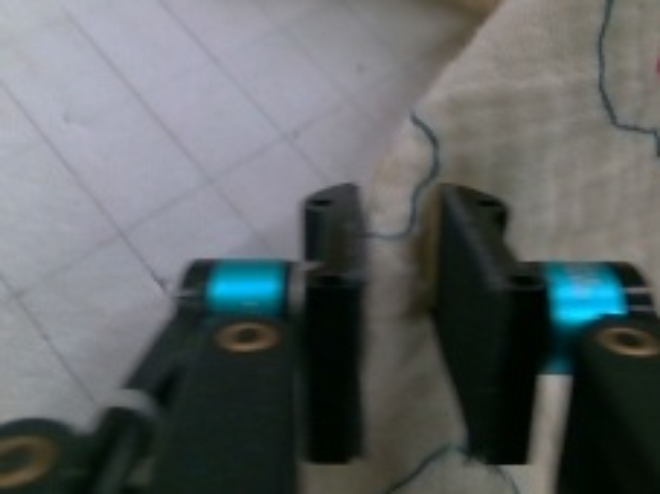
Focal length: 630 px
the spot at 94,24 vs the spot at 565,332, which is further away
the spot at 94,24
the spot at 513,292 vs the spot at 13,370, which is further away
the spot at 13,370
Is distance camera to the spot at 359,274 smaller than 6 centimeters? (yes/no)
no
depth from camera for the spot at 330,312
7.7 centimeters
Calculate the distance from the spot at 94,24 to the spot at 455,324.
9.7 centimeters
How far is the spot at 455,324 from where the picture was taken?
9.0 centimeters
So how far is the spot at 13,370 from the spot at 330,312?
5.4 centimeters
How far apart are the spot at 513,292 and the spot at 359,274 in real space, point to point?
1.9 centimeters
